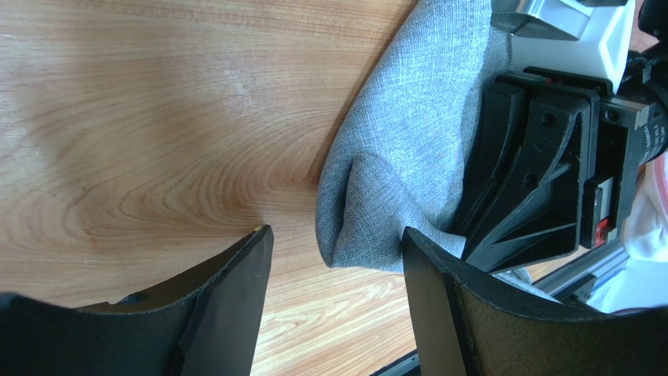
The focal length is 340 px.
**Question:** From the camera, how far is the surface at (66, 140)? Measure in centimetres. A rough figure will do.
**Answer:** Around 10 cm

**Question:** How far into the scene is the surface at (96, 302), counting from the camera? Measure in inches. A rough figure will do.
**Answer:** Around 5 in

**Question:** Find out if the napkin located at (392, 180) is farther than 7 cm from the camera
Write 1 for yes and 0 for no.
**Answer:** 1

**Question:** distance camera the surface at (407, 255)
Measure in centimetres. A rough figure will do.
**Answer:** Around 14 cm

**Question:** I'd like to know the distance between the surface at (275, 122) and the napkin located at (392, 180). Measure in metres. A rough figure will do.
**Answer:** Around 0.06 m

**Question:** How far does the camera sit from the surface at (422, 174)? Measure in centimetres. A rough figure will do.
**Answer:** Around 19 cm

